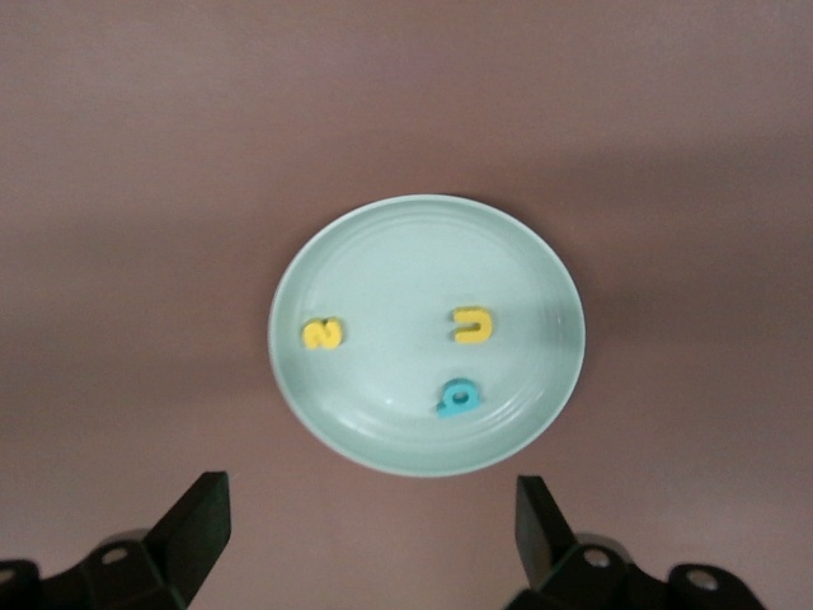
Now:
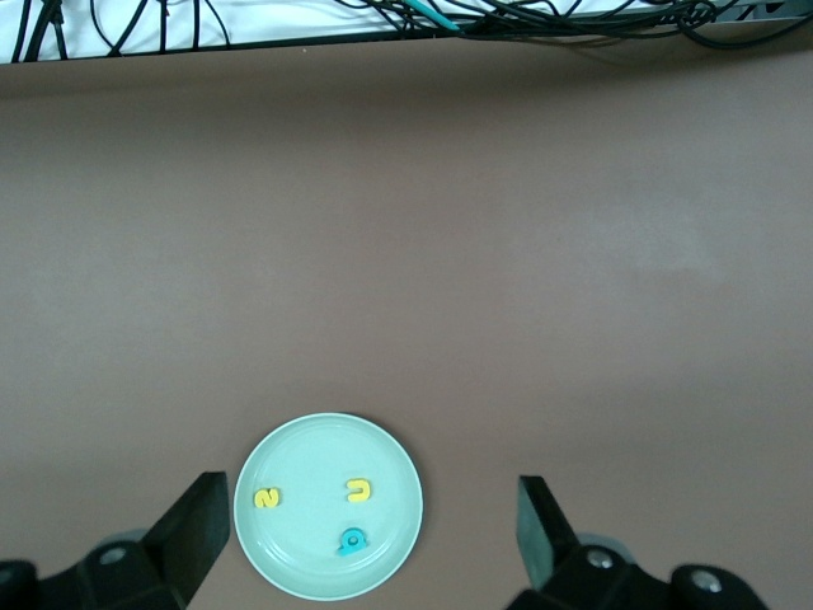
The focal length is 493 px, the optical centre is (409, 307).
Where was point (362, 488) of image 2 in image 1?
[479, 323]
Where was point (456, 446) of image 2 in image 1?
[647, 257]
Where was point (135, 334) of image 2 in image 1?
[45, 39]
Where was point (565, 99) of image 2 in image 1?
out of view
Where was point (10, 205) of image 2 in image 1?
out of view
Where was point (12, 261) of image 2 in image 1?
out of view
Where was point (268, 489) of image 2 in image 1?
[324, 321]
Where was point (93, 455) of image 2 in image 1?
[39, 263]
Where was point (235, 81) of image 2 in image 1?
out of view
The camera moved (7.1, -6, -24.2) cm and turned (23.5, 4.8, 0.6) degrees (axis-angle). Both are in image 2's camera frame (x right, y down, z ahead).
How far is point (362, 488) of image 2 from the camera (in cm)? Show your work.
Match in image 1: (479, 323)
Lens distortion: small
With the camera's turn undone = (479, 323) rotated by (-23.5, -4.8, -0.6) degrees = (443, 539)
Disparity in x = 443 - 362 = 81 px
Pixels from centre = 443 - 409 = 34 px
Depth = (focal length · move right - pixels from centre · move ahead) / disparity = (493 · 7.1 - 34 · (-24.2)) / 81 = (3500.3 - (-822.8)) / 81 = 4323.1 / 81 = 53.4 cm
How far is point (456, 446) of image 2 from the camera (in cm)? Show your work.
Match in image 1: (647, 257)
Lens distortion: small
With the camera's turn undone = (647, 257) rotated by (-23.5, -4.8, -0.6) degrees = (607, 460)
Disparity in x = 607 - 456 = 151 px
Pixels from centre = 607 - 409 = 198 px
Depth = (focal length · move right - pixels from centre · move ahead) / disparity = (493 · 7.1 - 198 · (-24.2)) / 151 = (3500.3 - (-4791.6)) / 151 = 8291.9 / 151 = 54.9 cm
